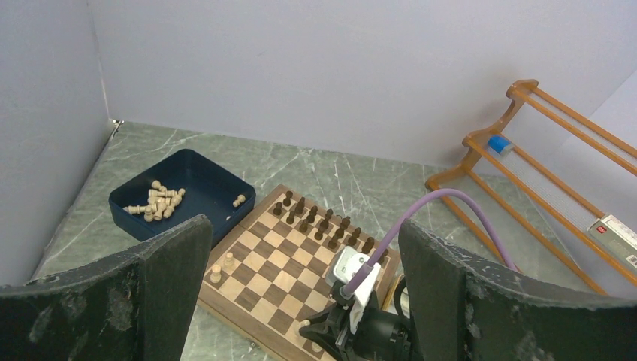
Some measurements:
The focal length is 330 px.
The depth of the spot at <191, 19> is 61.7cm.
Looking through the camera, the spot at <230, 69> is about 69.0cm away.
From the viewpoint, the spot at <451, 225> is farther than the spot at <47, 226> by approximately 26.3cm.
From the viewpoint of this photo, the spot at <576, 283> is 73.3cm away.
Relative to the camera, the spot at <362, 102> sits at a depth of 77.4cm.
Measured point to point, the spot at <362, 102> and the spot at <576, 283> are 64.3cm apart.
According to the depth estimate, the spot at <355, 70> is 71.7cm from the camera.
